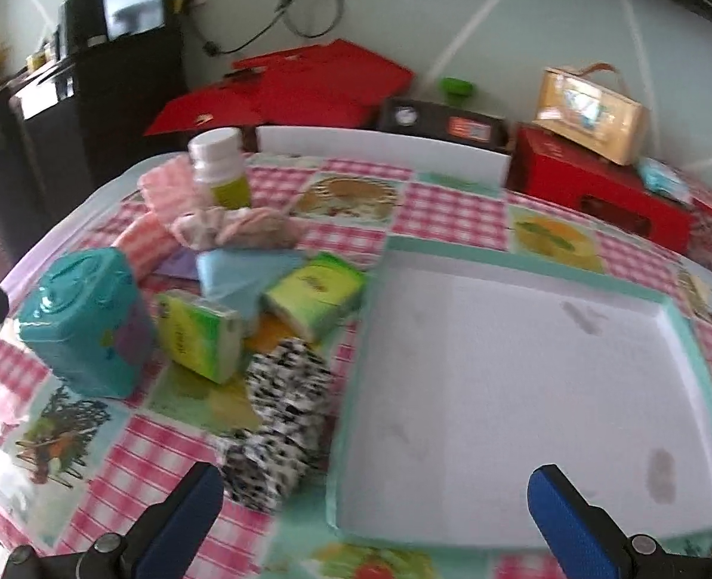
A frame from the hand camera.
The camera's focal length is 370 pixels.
(1) how far away is the hard teal box at (89, 325) from the camera in this shot
In meters, please. Digits only.
Solution: 0.174
(2) Estimate the distance between the camera and the light-blue cloth at (238, 274). In meters, please. Digits only.
Solution: 0.256
(3) How far back from the lens is the leopard-print scrunchie at (280, 424), in meters? Digits only.
Solution: 0.167
(4) What's the z-distance of the white bottle at (220, 167) from the camera, in meters? Digits only.
Solution: 0.339
(5) How much farther into the scene does point (296, 84) lie than point (660, 252), in meters? Digits only.
Solution: 0.133
(6) How much more distant than point (290, 524) is the pink scrunchie at (241, 227), in meters? Digits only.
Solution: 0.090
(7) If you measured from the camera, would point (431, 542) or point (518, 168) be closer?
Solution: point (431, 542)
(8) Work out whether point (422, 400) or point (378, 576) is the more distant one.
Solution: point (422, 400)
